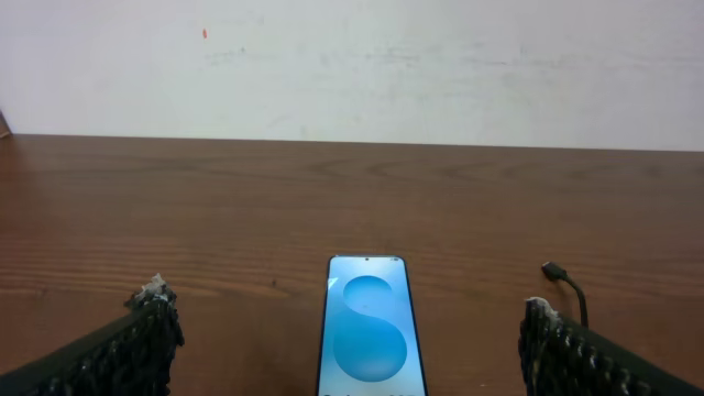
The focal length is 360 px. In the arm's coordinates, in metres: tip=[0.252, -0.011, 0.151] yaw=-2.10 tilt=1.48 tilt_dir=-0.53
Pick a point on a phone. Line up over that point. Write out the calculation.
Phone: at (370, 363)
Going straight down, the gripper lands: below the image
Gap right in the image: about 0.018 m
Gap up in the image: about 0.095 m
Image right, in the arm's axes = (cos(yaw), sin(yaw)) = (cos(-2.10), sin(-2.10)) = (-0.505, -0.863)
Image up, in the arm's axes = (-sin(yaw), cos(yaw)) = (0.863, -0.505)
Move = gap right * image right + gap up * image up = 0.018 * (-0.505, -0.863) + 0.095 * (0.863, -0.505) = (0.073, -0.064) m
New position = tip + move = (0.252, -0.011) + (0.073, -0.064) = (0.325, -0.075) m
Distance to move = sqrt(0.073^2 + (-0.064)^2) = 0.097 m
Lined up before moving (within 0.02 m)? 0.097 >= 0.02, so no
